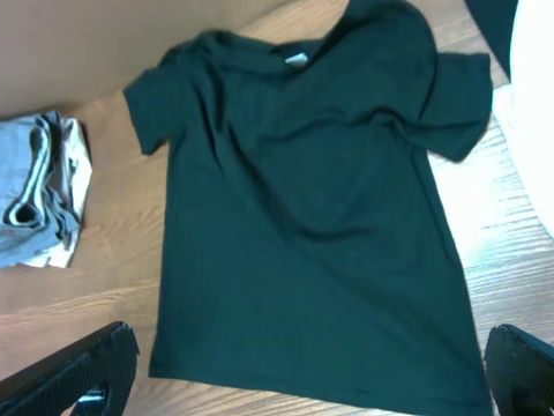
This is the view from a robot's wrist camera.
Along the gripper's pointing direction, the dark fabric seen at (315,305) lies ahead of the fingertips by 334mm.
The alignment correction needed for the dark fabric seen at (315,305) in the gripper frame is 5mm to the right and 261mm down.
